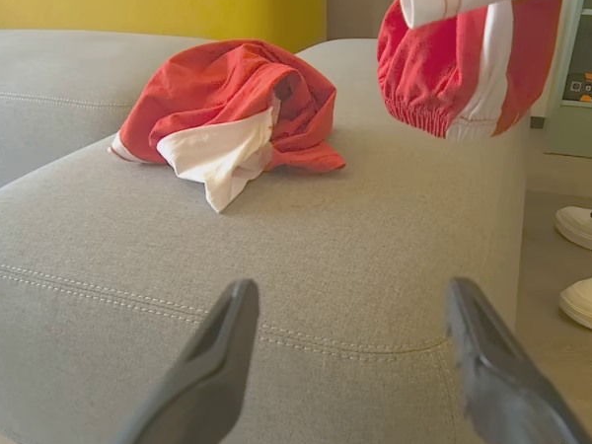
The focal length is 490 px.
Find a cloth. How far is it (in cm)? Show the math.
Location: (231, 117)
Endpoints: (154, 77), (325, 172)
Size in the image = √((325 - 154)² + (172 - 77)²) = 196 px
Real size ≈ 19.5 cm
Distance = focal length · real size / size in the image = 490 · 19.5 / 196 = 48.8 cm
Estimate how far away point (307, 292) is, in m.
0.361
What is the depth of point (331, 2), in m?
1.388
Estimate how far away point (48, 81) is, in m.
0.890
